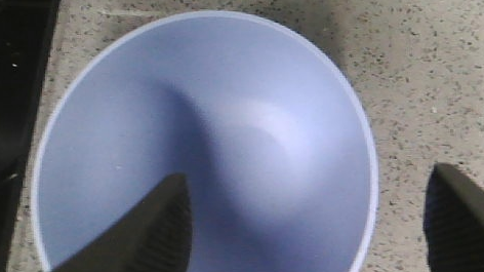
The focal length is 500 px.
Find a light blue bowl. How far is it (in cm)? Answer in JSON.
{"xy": [223, 98], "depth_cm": 28.3}
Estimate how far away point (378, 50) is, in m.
0.298
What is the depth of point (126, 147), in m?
0.267
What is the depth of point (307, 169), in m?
0.268
